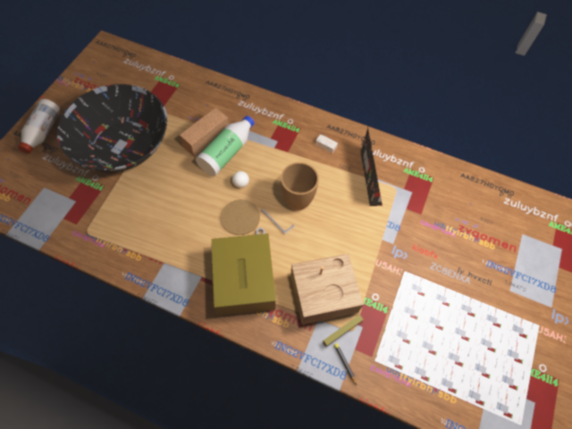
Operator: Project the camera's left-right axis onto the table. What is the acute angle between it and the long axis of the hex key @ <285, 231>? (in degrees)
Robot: 48
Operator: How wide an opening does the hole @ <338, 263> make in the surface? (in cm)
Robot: 2.4
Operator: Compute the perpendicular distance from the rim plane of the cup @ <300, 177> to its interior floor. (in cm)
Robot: 9.9
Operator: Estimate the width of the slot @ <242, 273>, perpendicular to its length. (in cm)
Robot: 1.6
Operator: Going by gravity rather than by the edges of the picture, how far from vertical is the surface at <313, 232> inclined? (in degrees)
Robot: 90
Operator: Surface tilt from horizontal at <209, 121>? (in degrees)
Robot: 0
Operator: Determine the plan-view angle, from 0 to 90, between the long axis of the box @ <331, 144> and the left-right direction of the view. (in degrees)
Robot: 33
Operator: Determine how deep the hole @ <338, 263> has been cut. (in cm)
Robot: 1.0
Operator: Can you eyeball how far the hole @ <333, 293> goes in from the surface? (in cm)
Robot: 0.6
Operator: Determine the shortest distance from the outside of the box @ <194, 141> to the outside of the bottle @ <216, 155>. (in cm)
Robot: 1.0
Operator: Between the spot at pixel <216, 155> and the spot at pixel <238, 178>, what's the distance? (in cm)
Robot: 7.3
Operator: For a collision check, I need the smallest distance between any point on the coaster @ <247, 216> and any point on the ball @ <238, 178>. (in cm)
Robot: 2.8
